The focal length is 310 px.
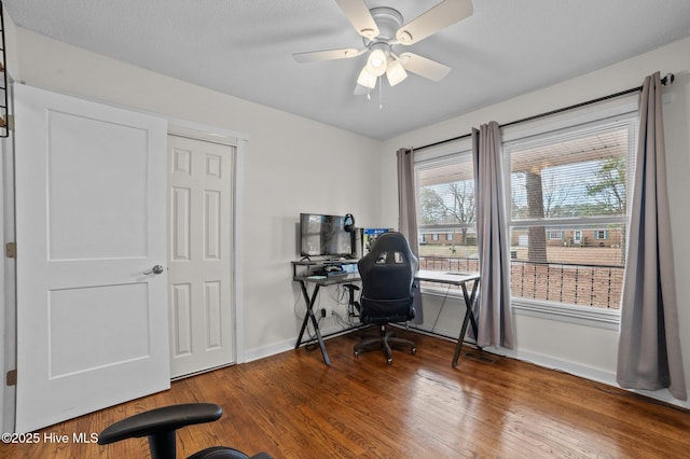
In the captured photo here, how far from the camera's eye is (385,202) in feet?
13.6

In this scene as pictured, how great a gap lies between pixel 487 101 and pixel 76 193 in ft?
11.4

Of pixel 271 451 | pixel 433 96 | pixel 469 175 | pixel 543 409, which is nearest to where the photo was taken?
pixel 271 451

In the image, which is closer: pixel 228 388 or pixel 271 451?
pixel 271 451

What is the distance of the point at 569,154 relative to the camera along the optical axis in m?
2.68

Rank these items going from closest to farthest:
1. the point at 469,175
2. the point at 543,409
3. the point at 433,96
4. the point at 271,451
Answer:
the point at 271,451, the point at 543,409, the point at 433,96, the point at 469,175

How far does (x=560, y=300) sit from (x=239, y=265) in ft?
9.50

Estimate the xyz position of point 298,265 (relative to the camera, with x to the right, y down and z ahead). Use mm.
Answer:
(-493, 380, 3229)

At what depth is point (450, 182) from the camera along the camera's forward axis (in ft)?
11.7

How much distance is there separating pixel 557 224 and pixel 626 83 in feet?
3.81

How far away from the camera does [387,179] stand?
412cm

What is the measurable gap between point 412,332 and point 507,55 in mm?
2931

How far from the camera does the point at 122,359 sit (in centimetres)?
214

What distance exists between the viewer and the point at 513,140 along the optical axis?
295 centimetres

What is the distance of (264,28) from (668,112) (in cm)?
283

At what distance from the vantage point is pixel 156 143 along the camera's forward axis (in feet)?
7.54

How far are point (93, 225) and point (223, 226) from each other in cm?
93

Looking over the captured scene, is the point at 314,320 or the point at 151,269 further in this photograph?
the point at 314,320

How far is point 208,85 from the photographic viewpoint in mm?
2639

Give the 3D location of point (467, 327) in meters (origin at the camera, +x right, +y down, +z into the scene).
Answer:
(1.21, 0.96, 3.03)

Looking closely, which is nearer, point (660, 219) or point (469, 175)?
point (660, 219)

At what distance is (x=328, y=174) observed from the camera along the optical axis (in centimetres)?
359

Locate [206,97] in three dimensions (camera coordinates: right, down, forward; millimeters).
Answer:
(-1212, -1156, 2686)
